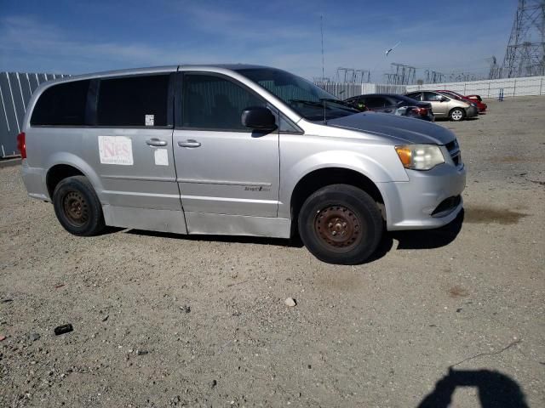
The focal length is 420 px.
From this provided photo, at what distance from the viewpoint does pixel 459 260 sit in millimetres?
3887

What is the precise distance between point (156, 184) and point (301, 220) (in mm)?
1606

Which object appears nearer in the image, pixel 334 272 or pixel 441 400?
pixel 441 400

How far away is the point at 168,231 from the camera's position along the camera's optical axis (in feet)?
15.0

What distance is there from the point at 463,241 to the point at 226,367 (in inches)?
114

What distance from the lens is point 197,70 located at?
14.0 feet

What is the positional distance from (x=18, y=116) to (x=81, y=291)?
11.2 meters

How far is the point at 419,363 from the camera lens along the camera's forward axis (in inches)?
99.8

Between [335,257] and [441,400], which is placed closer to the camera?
[441,400]

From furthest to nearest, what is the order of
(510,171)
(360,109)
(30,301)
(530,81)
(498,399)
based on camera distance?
1. (530,81)
2. (510,171)
3. (360,109)
4. (30,301)
5. (498,399)

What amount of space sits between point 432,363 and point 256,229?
6.94 feet

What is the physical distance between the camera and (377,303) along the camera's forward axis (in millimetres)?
3254

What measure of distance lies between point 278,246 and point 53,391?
2.52 metres

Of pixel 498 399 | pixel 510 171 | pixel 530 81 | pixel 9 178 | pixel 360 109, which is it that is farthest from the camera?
pixel 530 81

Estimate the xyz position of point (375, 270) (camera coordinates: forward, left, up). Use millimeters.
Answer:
(3801, -938, -611)

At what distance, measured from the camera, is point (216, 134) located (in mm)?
4051

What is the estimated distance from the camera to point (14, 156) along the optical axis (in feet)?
41.0

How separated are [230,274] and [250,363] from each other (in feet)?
4.39

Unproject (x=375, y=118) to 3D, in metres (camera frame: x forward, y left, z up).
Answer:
(4.28, -1.06, 0.88)

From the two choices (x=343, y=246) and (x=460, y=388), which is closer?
(x=460, y=388)

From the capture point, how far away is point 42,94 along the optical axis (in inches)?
201

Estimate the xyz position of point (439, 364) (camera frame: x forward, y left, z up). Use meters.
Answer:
(2.51, -1.01, -0.97)

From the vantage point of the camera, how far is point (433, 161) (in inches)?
142
